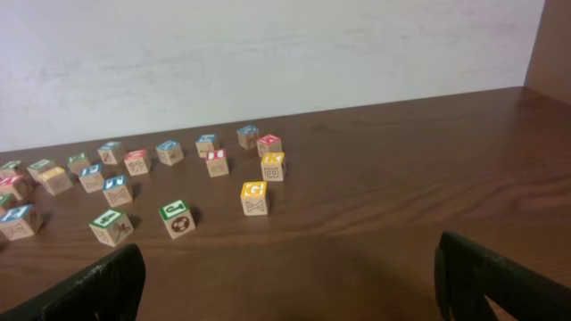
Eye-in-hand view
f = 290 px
How far should you strafe to line up with the cube located at column 111, row 227? Round it.
8 in left
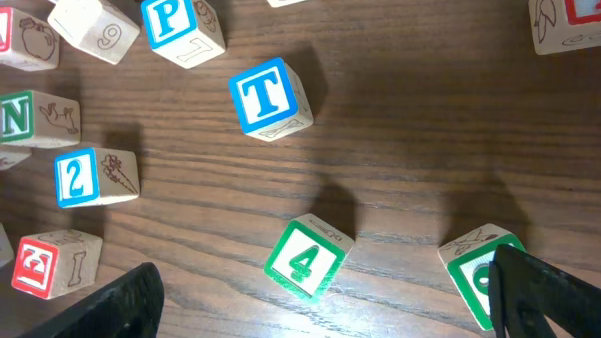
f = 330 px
How far should you strafe to line up with the blue-edged block located at column 267, row 91? Round it.
1 in left
